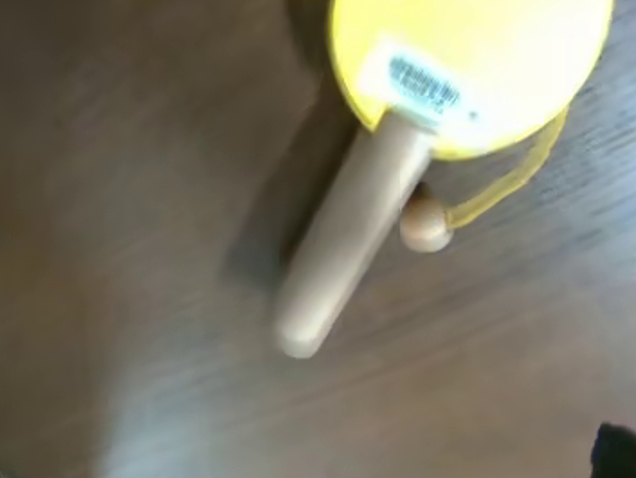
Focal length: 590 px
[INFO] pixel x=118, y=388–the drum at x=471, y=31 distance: 13 cm
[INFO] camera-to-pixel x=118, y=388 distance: 17 cm
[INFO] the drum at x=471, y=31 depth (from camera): 10 cm
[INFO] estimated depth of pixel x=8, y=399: 17 cm
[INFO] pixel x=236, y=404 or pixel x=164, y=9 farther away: pixel x=236, y=404
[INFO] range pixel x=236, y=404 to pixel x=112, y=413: 4 cm
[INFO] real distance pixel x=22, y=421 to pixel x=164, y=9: 13 cm
